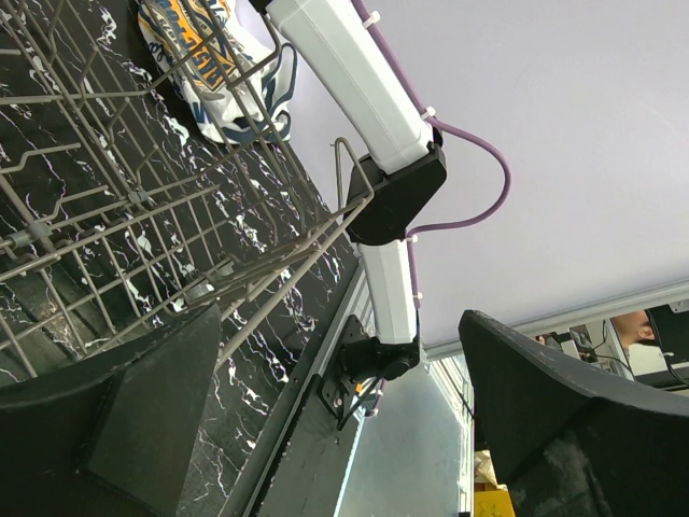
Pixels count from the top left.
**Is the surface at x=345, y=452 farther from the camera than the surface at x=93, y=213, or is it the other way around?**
the surface at x=345, y=452

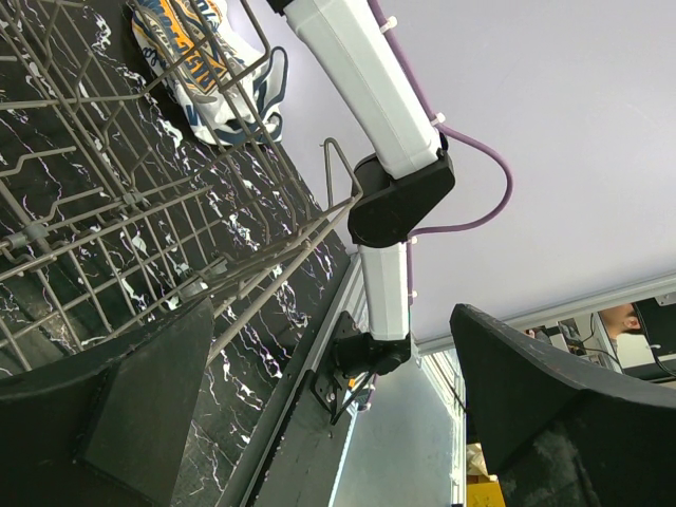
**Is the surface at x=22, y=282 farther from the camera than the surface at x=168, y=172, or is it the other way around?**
the surface at x=168, y=172

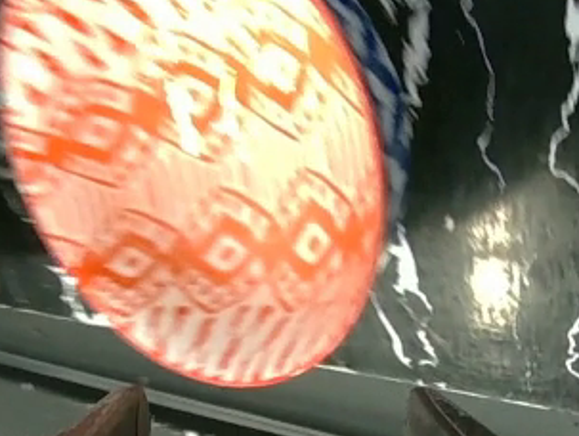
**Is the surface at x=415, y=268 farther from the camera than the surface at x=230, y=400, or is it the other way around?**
the surface at x=230, y=400

